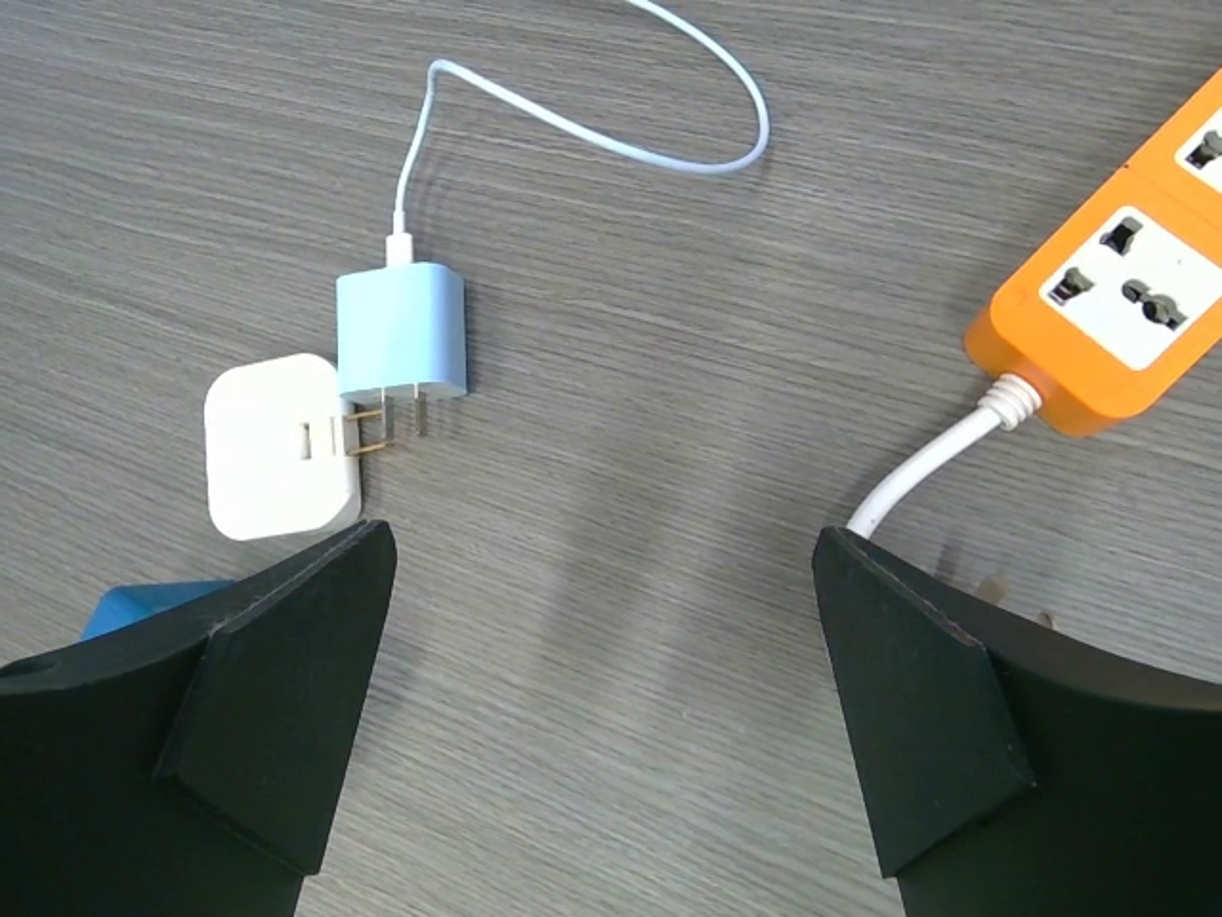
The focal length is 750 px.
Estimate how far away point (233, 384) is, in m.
0.276
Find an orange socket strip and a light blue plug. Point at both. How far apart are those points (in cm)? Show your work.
Orange socket strip: pixel (1110, 314), depth ≈ 19.6 cm
Light blue plug: pixel (401, 316), depth ≈ 25.0 cm
Difference in the image plane ≈ 20.3 cm
Depth difference = 25.0 - 19.6 = 5.4 cm
Total distance = sqrt(difference in the image plane^2 + depth difference^2) = sqrt(20.3^2 + 5.4^2) = 21.0 cm
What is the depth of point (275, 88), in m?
0.308
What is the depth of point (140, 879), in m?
0.074
